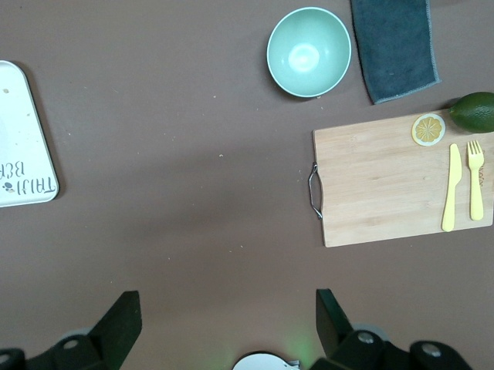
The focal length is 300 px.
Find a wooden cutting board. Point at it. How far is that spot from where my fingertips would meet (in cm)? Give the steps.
Where the fingertips would meet: pixel (229, 294), depth ≈ 16.4 cm
Wooden cutting board: pixel (384, 181), depth ≈ 56.1 cm
Forward = object depth − fingertip depth = 56.1 − 16.4 = 39.7 cm
Right of the fingertips ≈ 26.7 cm
Down from the fingertips ≈ -6.8 cm
Straight-line distance = √(forward² + right² + down²) = √(39.7² + 26.7² + (-6.8)²) = 48.3 cm
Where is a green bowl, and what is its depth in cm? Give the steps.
Position in the image: (309, 46)
Edges: (267, 52), (350, 52)
Span in pixels = 350 − 267 = 83 px
True span ≈ 13.1 cm
Depth = focal length × true span / span in pixels = 300 × 13.1 / 83 = 47.3 cm
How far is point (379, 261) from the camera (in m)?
0.61
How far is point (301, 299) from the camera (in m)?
0.64
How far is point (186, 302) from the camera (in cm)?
65.4
